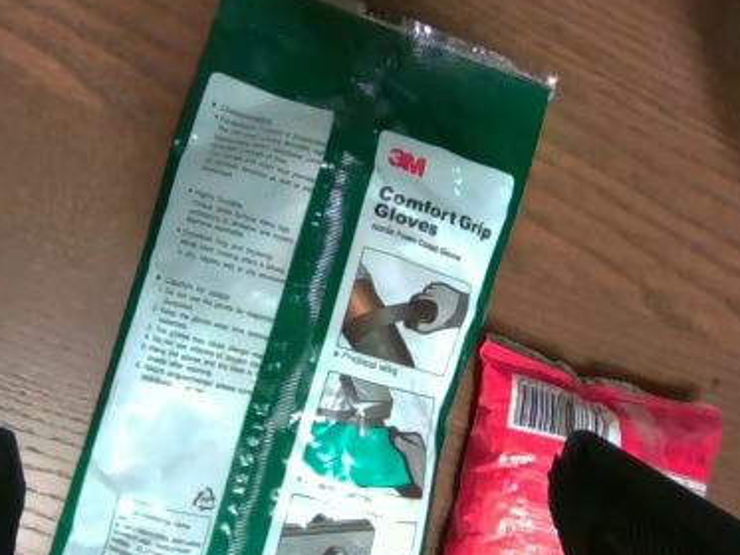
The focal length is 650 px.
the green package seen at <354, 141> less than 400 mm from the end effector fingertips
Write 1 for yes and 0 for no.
1
